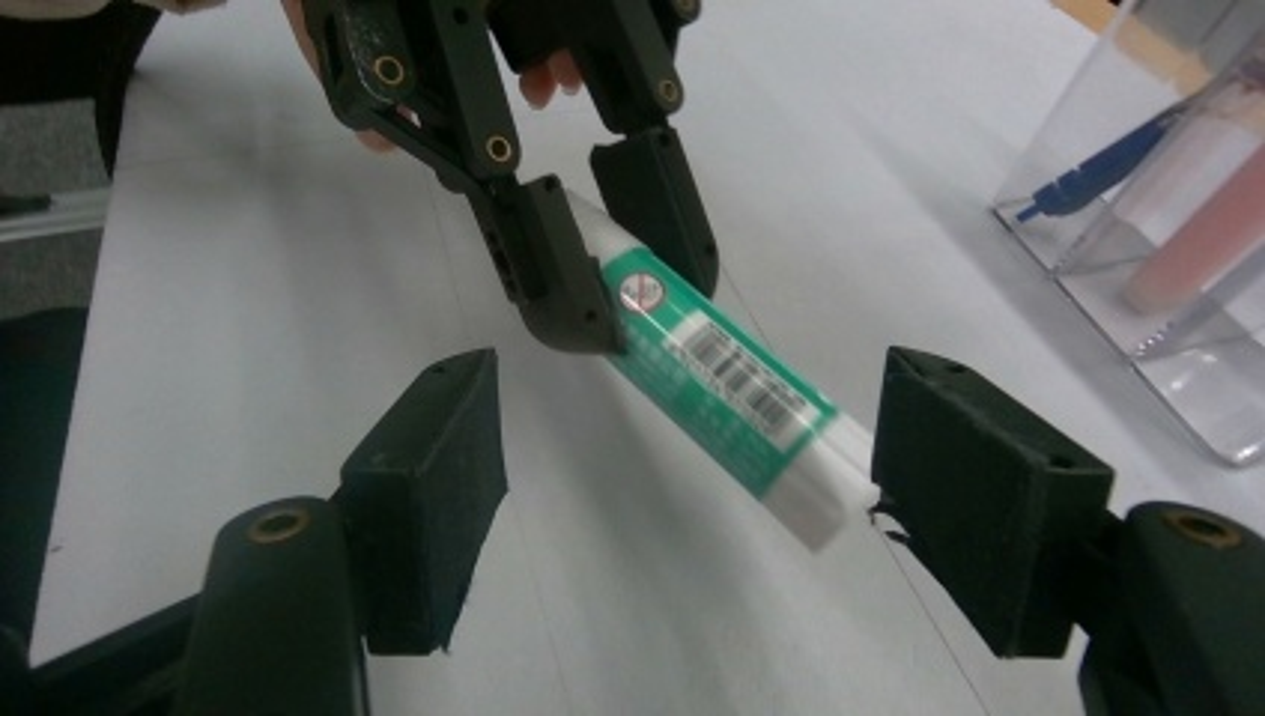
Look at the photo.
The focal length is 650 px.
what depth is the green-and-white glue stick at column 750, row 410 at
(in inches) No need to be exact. 5 in
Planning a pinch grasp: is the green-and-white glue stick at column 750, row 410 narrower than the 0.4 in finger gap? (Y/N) N
